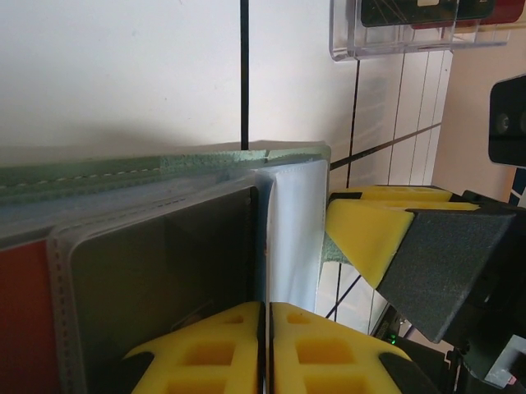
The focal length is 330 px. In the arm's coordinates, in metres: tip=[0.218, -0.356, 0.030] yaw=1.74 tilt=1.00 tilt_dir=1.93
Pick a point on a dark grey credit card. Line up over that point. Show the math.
Dark grey credit card: at (165, 280)
Spot straight below the gripper: (228, 301)
Offset right in the picture ~ -0.022 m
Offset up in the picture ~ 0.019 m
Picture right, in the arm's axes = (cos(yaw), sin(yaw)) = (cos(1.74), sin(1.74)) = (-0.168, 0.986)
Picture up, in the arm's axes = (-sin(yaw), cos(yaw)) = (-0.986, -0.168)
Move = offset right * picture right + offset up * picture up = -0.022 * (-0.168, 0.986) + 0.019 * (-0.986, -0.168) = (-0.015, -0.025) m
Goal = tip + move = (0.218, -0.356) + (-0.015, -0.025) = (0.203, -0.381) m
Length of the move = sqrt((-0.015)**2 + (-0.025)**2) = 0.029 m
Lined up before moving (within 0.02 m)? 0.029 >= 0.02, so no
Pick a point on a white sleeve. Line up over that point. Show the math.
White sleeve: at (292, 231)
Spot straight below the gripper: (228, 301)
Offset right in the picture ~ 0.033 m
Offset up in the picture ~ 0.014 m
Picture right, in the arm's axes = (cos(yaw), sin(yaw)) = (cos(1.74), sin(1.74)) = (-0.168, 0.986)
Picture up, in the arm's axes = (-sin(yaw), cos(yaw)) = (-0.986, -0.168)
Move = offset right * picture right + offset up * picture up = 0.033 * (-0.168, 0.986) + 0.014 * (-0.986, -0.168) = (-0.019, 0.030) m
Goal = tip + move = (0.218, -0.356) + (-0.019, 0.030) = (0.199, -0.326) m
Length of the move = sqrt((-0.019)**2 + 0.030**2) = 0.036 m
Lined up before moving (within 0.02 m)? 0.036 >= 0.02, so no
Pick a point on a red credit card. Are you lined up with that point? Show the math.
Red credit card: at (25, 321)
Spot straight below the gripper: (228, 301)
Offset right in the picture ~ -0.050 m
Offset up in the picture ~ 0.026 m, ignoring height (the point only appears below the landing spot because of the viewpoint)
Picture right, in the arm's axes = (cos(yaw), sin(yaw)) = (cos(1.74), sin(1.74)) = (-0.168, 0.986)
Picture up, in the arm's axes = (-sin(yaw), cos(yaw)) = (-0.986, -0.168)
Move = offset right * picture right + offset up * picture up = -0.050 * (-0.168, 0.986) + 0.026 * (-0.986, -0.168) = (-0.017, -0.054) m
Goal = tip + move = (0.218, -0.356) + (-0.017, -0.054) = (0.201, -0.410) m
Length of the move = sqrt((-0.017)**2 + (-0.054)**2) = 0.057 m
Lined up (within 0.02 m)? 0.057 >= 0.02, so no
